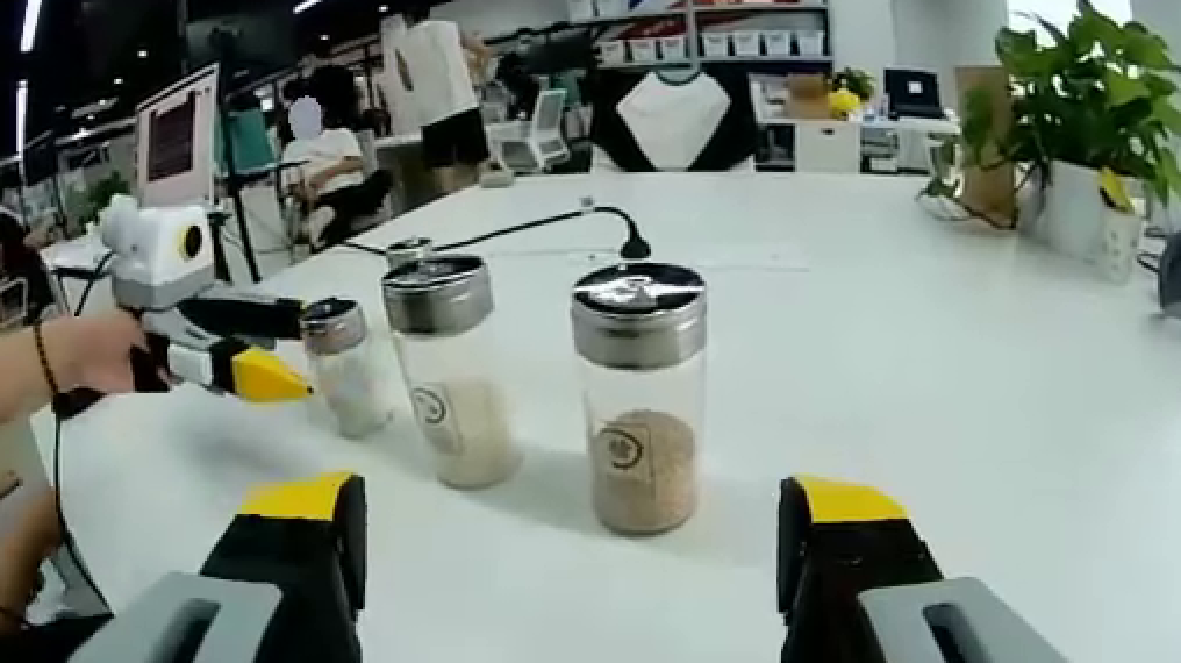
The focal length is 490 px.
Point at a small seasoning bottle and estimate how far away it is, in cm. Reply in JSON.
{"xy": [635, 310], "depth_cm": 17.1}
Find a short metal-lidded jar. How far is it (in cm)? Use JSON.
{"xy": [335, 338], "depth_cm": 27.1}
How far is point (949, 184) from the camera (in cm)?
62.1
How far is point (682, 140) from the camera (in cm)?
125.5
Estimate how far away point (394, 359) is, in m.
0.400
